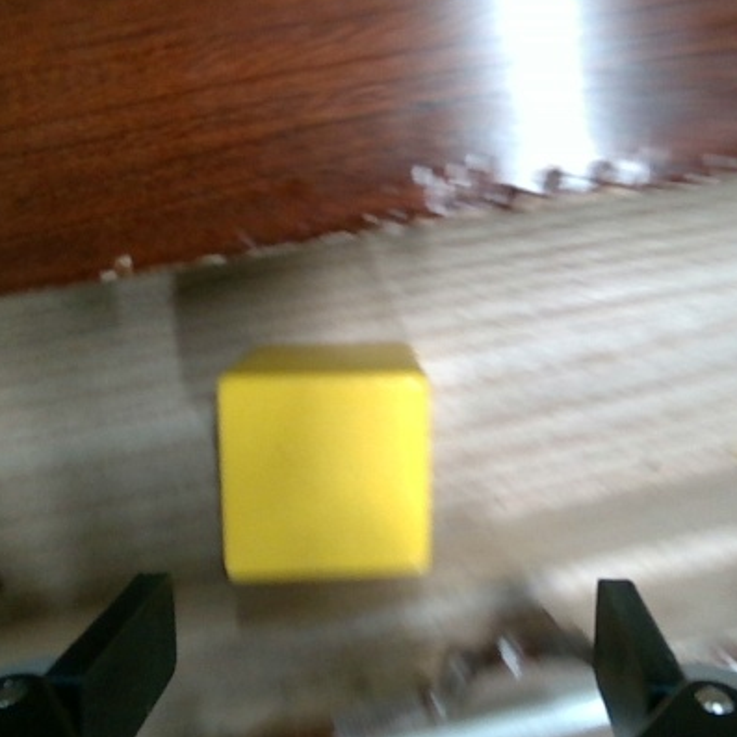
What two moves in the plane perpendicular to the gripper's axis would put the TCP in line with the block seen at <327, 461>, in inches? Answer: left by 0.6 inches, up by 1.2 inches
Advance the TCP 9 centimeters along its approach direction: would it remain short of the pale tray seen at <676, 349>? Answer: no
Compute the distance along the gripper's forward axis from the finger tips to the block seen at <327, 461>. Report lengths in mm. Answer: 9 millimeters
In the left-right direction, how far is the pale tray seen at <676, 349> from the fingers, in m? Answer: right by 0.086 meters
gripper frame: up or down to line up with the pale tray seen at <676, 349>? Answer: up
